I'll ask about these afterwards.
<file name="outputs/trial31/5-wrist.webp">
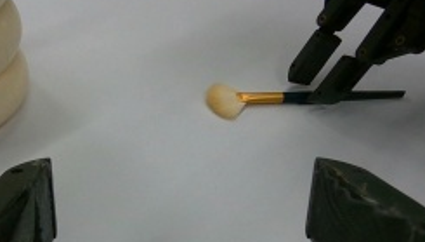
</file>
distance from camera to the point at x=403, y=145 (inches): 11
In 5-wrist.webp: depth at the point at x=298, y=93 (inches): 11
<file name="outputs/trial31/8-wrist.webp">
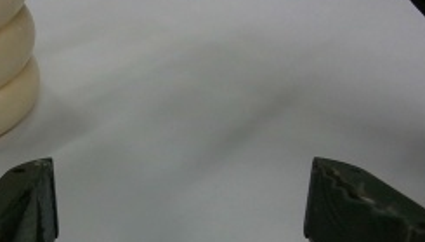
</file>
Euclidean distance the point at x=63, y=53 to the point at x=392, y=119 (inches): 11
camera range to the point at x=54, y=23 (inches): 12
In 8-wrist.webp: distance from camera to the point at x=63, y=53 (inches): 11
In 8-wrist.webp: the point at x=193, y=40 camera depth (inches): 14
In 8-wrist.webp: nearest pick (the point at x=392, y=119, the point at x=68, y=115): point at x=68, y=115
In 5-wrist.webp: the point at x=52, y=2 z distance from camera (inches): 13
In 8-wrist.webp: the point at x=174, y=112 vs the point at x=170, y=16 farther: point at x=170, y=16
